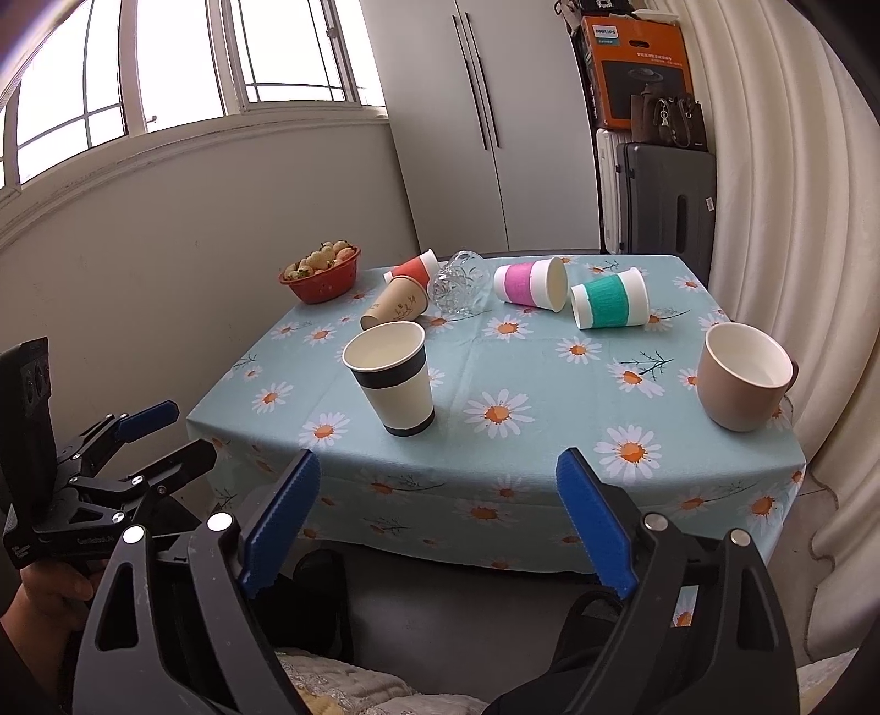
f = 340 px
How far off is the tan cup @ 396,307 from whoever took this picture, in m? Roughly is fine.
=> 0.46 metres
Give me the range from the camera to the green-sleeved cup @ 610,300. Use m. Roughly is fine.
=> 0.36 metres
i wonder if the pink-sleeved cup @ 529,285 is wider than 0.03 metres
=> Yes
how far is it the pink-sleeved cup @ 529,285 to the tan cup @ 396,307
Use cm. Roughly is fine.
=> 18 centimetres
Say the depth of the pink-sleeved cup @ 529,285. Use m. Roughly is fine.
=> 0.43 metres
